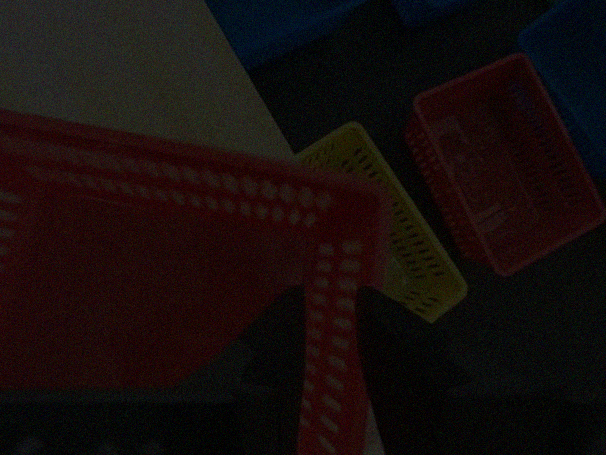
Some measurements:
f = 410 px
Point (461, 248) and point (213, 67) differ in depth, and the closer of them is point (213, 67).
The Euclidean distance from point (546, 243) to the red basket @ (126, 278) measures 13 inches.
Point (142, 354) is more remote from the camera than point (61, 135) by 2 inches.
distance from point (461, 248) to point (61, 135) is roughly 13 inches
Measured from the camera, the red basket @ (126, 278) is 7 inches away.
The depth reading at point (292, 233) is 7 inches.
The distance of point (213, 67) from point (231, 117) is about 1 inch.
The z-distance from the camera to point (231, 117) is 8 inches.
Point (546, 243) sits 13 inches from the camera.
